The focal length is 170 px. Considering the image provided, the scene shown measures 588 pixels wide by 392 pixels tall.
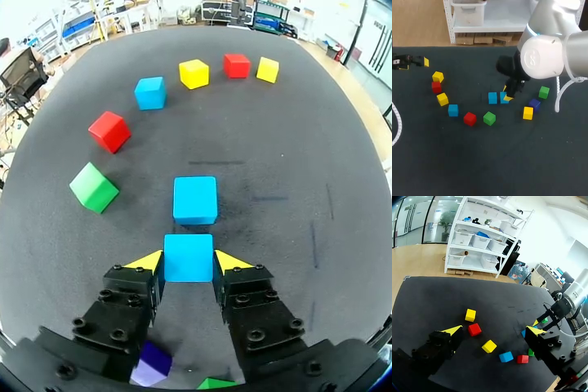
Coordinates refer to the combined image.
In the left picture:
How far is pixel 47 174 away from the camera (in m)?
0.17

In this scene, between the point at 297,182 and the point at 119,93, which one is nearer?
the point at 297,182

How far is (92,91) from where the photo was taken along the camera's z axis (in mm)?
216

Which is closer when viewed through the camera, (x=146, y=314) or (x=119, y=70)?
(x=146, y=314)

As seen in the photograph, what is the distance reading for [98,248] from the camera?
0.445ft

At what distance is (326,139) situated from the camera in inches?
6.80

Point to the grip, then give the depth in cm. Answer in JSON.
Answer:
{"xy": [248, 306], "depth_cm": 5.9}

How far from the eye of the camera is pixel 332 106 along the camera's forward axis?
0.20m

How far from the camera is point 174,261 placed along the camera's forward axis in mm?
98

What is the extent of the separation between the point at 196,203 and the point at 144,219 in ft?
0.18

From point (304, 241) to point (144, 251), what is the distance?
0.14 m

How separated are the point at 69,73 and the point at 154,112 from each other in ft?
1.16

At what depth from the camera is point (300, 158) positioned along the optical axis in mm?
163

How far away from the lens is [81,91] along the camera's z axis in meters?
0.22

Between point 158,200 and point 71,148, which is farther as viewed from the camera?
point 71,148

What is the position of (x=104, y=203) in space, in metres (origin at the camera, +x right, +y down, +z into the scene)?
(-0.083, 0.007, 0.142)

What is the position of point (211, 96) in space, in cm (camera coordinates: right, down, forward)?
(2.0, -12.7, 19.5)

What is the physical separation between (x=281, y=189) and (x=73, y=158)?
23.7 cm
